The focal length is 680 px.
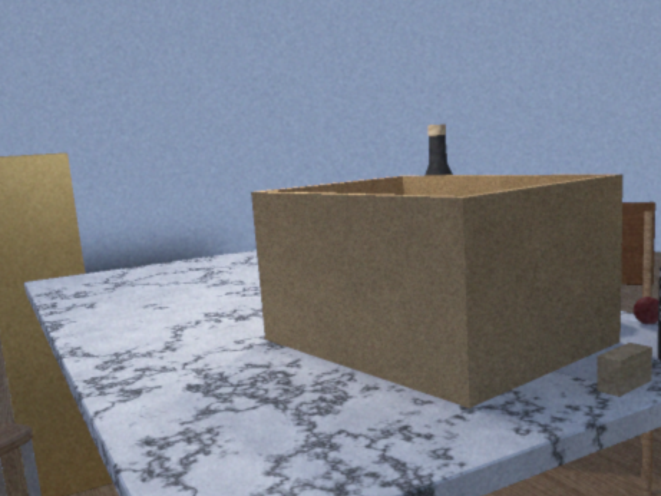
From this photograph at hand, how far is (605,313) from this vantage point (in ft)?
2.770

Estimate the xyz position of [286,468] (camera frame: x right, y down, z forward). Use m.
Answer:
(-0.040, 0.196, 0.596)

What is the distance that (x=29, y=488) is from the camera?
1.694 meters

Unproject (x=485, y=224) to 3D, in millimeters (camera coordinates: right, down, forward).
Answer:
(158, -24, 686)

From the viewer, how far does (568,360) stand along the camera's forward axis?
801 mm

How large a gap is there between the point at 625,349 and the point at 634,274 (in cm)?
168.6

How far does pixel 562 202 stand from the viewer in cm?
76.6

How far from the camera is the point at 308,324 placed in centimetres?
91.0

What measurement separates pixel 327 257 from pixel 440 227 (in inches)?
8.01

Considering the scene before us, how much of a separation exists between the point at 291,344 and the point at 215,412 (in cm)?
22.8

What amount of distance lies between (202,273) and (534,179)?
3.012 ft

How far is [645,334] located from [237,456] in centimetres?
58.6

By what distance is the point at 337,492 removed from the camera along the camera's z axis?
0.545 metres

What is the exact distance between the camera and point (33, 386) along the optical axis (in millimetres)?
2193

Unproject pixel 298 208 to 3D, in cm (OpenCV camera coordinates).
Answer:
(-4.1, -5.1, 88.9)

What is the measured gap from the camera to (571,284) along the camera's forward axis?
2.595 feet

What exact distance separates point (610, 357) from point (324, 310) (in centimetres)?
35.3

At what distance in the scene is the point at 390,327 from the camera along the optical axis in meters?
0.777
